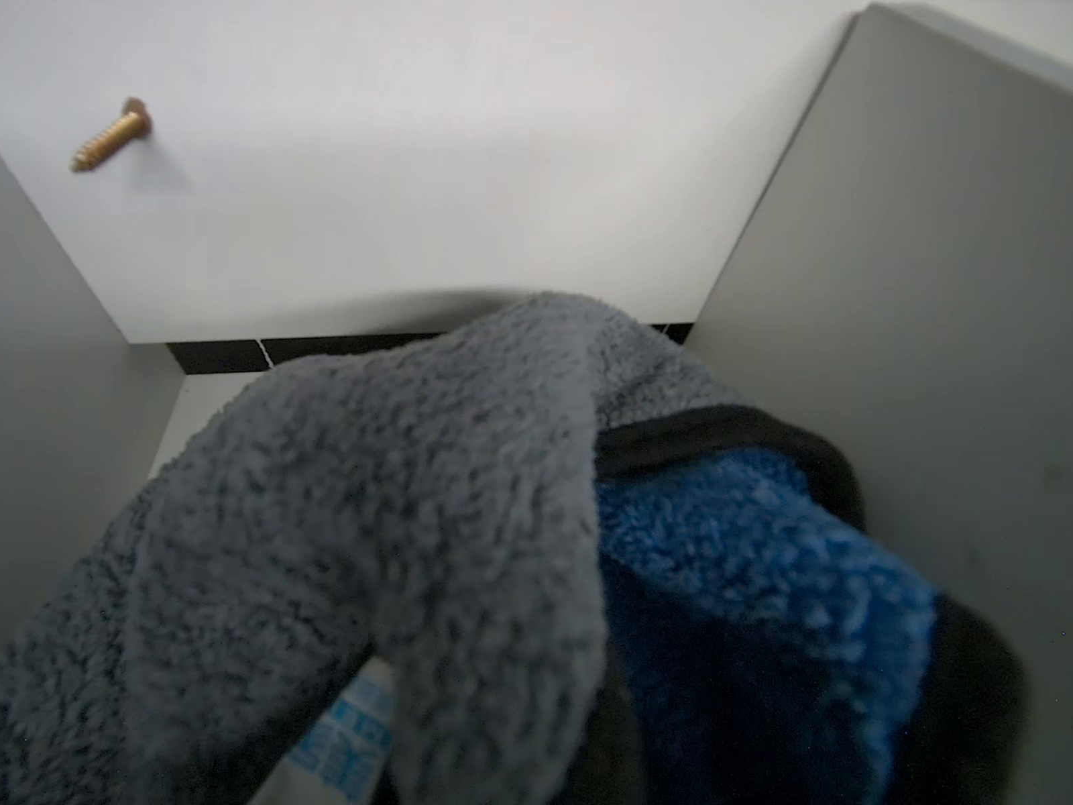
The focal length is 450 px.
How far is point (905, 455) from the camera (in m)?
0.084
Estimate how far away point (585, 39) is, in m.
0.086
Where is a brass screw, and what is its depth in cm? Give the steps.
Pixel: (110, 137)
Edge pixels: (84, 172), (146, 108)
Apparent size = √((146 - 84)² + (172 - 108)²) = 89 px
True size ≈ 1.7 cm
Depth = focal length · true size / apparent size = 450 · 1.7 / 89 = 8.6 cm
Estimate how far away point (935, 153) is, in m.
0.076
